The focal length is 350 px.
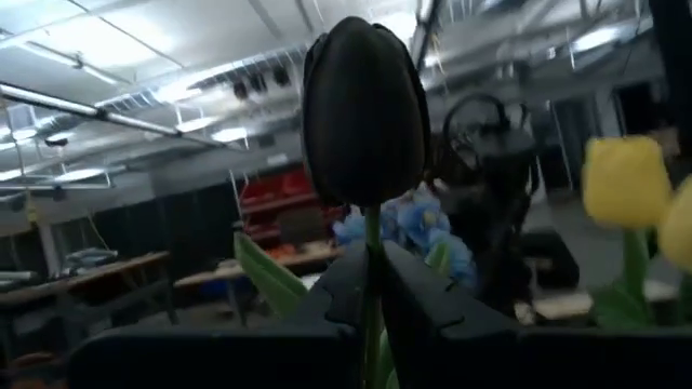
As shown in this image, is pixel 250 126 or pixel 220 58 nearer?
pixel 220 58

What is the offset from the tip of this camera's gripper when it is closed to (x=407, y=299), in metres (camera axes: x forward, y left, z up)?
(-0.034, -0.003, -0.003)

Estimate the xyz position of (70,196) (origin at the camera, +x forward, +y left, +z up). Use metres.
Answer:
(4.499, 3.603, 0.019)

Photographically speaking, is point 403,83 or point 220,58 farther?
point 220,58

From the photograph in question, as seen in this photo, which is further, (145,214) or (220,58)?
(145,214)

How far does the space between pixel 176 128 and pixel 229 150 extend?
27.80 inches

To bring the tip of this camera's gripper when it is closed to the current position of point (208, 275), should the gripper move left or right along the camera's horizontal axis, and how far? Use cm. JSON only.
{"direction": "left", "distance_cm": 119.3}

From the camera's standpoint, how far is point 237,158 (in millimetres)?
4521

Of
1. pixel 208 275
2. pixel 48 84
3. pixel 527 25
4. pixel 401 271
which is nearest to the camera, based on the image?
pixel 401 271

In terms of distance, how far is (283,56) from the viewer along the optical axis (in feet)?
13.200

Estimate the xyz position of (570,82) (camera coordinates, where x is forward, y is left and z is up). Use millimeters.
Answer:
(4469, -2863, 1482)

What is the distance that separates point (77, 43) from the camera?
3.047 metres

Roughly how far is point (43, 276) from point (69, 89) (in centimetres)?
188.8

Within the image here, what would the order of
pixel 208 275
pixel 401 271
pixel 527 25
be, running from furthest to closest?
pixel 527 25, pixel 208 275, pixel 401 271

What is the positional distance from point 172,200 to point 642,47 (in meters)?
6.162

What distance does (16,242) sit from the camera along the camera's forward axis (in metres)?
3.831

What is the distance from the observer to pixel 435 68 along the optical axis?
172.62 inches

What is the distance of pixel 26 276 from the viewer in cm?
295.2

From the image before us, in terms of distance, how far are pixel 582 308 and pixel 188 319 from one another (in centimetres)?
393.1

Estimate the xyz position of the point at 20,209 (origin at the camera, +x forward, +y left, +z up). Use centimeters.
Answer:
(398.3, 377.3, -13.2)

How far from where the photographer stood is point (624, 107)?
4.437 metres

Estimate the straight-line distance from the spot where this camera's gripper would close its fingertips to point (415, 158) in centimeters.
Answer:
3.7

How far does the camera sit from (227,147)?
4.553 m

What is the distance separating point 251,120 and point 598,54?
448.7cm

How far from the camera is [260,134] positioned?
4545 mm

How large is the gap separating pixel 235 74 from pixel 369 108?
447.2 centimetres

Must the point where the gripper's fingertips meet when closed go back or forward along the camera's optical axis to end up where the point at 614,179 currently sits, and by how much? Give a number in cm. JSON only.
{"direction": "forward", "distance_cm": 5.4}
